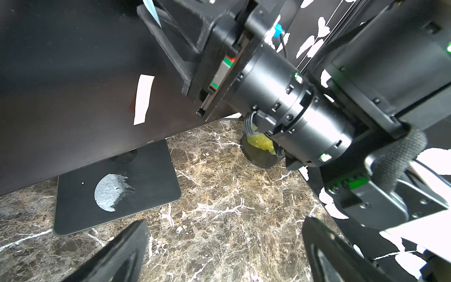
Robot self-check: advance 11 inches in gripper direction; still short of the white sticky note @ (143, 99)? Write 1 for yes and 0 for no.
0
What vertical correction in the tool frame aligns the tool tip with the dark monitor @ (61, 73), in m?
0.070 metres up
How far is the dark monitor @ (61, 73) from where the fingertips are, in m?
approx. 0.205 metres
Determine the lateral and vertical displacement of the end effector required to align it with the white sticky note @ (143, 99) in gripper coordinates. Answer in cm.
11.8 centimetres left and 2.8 centimetres up
